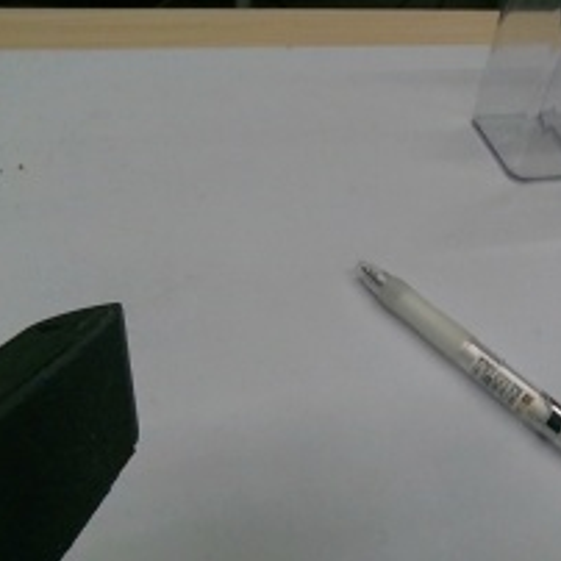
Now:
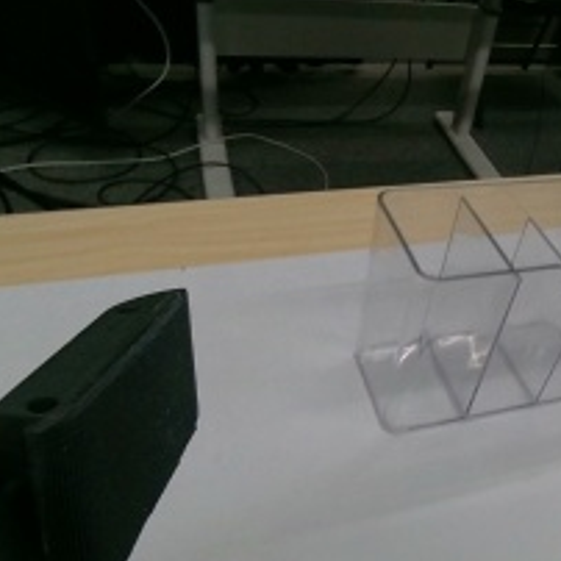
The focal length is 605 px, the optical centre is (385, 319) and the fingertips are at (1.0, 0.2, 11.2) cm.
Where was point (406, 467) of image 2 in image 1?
[534, 213]
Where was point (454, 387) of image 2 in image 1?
out of view
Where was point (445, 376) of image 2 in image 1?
out of view
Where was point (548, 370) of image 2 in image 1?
out of view
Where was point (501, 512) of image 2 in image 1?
out of view
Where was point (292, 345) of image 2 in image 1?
[408, 115]
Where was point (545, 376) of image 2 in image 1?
out of view
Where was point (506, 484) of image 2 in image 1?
out of view
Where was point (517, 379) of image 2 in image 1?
out of view
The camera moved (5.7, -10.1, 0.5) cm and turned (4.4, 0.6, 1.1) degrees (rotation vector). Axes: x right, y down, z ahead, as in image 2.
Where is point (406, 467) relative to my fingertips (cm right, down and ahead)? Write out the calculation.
Same point in image 1: (534, 213)
Lens distortion: small
With the camera's turn undone = (534, 213) rotated by (-4.4, -0.6, -1.1) degrees = (524, 258)
Disparity in y = 258 - 467 = -209 px
Pixels from centre = 258 - 319 = -61 px
Depth = (focal length * move down - pixels from centre * move ahead) / disparity = (605 * (-10.1) - (-61) * 0.5) / (-209) = (-6110.5 - (-30.5)) / (-209) = -6080 / (-209) = 29.1 cm
Right of the camera = (x - centre x) * depth / focal length = (406 - 385) * 29.1 / 605 = 1.0 cm
Down from the camera = (y - centre y) * depth / focal length = (467 - 319) * 29.1 / 605 = 7.1 cm
Offset = (right, down, depth) - fingertips = (1.0, 7.1, 29.1) - (1.0, 0.2, 11.2) = (0.0, 6.9, 17.9) cm
If I closed now, would that point be between the fingertips? no
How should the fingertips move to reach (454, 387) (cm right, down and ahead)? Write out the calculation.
Same point in image 1: out of view, so can't triangulate
Estimated depth ~ 28.4 cm
Right of the camera = (x - centre x) * depth / focal length = (454 - 385) * 28.4 / 605 = 3.2 cm
Down from the camera = (y - centre y) * depth / focal length = (387 - 319) * 28.4 / 605 = 3.2 cm
Offset = (right, down, depth) - fingertips = (3.2, 3.2, 28.4) - (1.0, 0.2, 11.2) = (2.2, 3.0, 17.2) cm
If I closed now, would that point be between the fingertips? no
